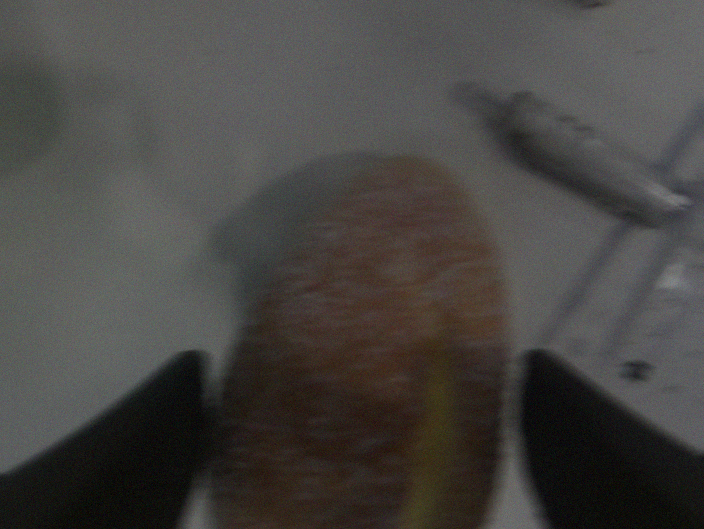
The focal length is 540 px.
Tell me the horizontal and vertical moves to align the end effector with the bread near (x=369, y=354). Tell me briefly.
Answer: Roughly 0.001 meters to the right and 0.020 meters up.
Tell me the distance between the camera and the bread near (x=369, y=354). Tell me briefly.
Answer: Its depth is about 0.097 meters.
